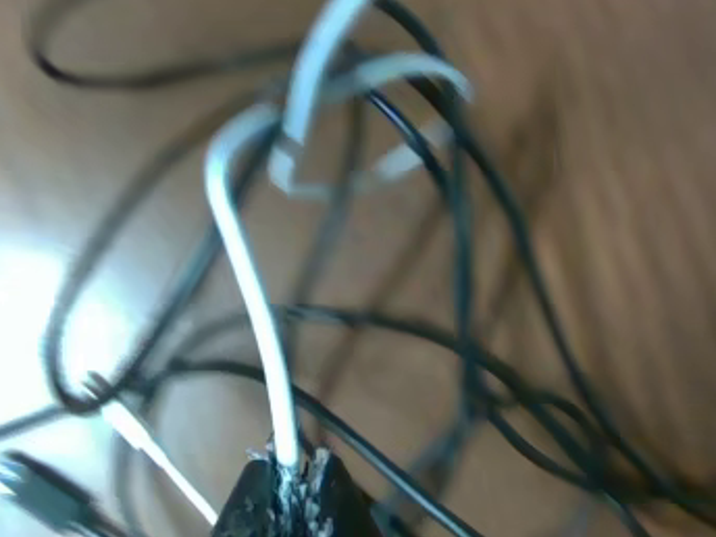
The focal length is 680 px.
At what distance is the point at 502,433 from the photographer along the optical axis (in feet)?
0.881

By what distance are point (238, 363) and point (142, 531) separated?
0.077 meters

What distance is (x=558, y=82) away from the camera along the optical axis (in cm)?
28.2

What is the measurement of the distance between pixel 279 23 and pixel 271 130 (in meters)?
0.045

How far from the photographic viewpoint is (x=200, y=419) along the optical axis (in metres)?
0.263

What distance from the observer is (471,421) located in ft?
0.880

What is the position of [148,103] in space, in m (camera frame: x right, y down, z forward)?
(-0.087, -0.069, 0.273)

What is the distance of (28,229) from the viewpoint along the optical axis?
0.873 ft

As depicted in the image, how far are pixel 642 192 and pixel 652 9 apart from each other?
0.247 feet

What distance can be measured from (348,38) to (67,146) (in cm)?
12.5

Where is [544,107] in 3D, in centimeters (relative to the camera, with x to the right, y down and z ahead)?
(7.4, -6.5, 28.1)

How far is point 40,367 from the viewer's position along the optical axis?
0.262 metres

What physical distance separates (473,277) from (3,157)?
0.656ft

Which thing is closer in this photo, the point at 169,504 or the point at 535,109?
the point at 169,504

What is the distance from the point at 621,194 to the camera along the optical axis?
0.915ft

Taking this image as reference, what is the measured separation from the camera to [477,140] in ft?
0.912

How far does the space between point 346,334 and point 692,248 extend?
0.139m

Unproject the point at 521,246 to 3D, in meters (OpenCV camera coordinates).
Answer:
(0.063, -0.009, 0.275)

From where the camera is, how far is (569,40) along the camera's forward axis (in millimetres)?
284
